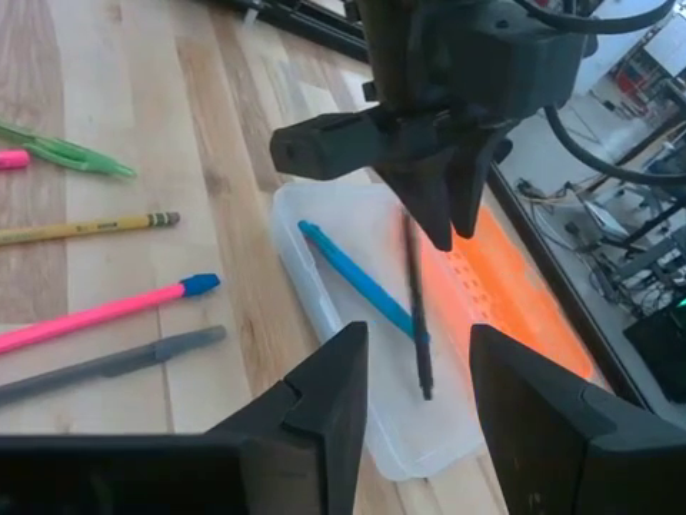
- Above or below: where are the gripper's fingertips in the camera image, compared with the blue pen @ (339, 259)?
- The gripper's fingertips appear below the blue pen @ (339, 259) in the camera image.
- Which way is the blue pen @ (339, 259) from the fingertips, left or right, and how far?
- For the blue pen @ (339, 259): 39 mm to the left.
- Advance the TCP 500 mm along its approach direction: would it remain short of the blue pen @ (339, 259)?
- No
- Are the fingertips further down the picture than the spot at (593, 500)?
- No.
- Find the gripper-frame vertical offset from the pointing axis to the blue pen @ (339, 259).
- For the arm to point straight at the blue pen @ (339, 259), its up/down shift in the gripper's own frame is 68 mm down.
